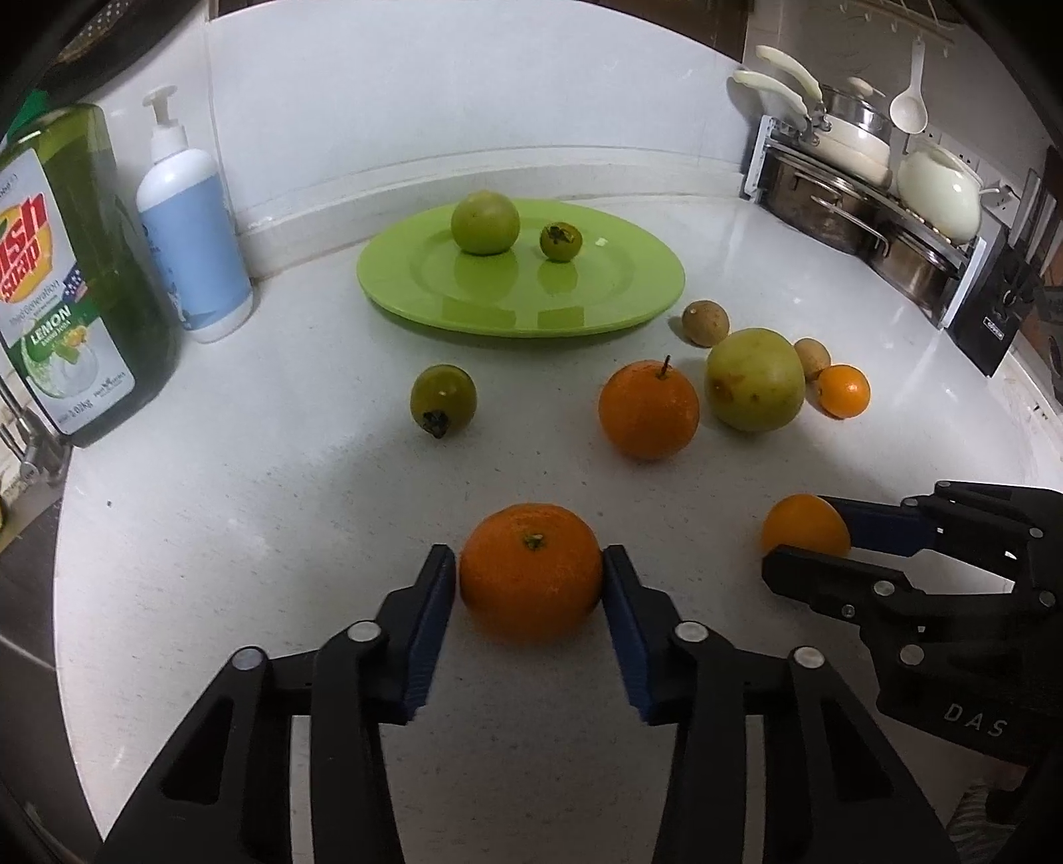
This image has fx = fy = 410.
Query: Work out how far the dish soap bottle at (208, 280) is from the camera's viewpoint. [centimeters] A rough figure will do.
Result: That's 19 cm.
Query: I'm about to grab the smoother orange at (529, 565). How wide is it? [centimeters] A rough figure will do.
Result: My estimate is 4 cm.
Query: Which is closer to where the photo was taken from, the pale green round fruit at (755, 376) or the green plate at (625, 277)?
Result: The pale green round fruit is nearer.
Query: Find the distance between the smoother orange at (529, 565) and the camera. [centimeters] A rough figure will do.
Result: It's 10 cm away.
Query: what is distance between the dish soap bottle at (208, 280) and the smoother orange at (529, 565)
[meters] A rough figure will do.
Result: Around 0.26 m, point to point.
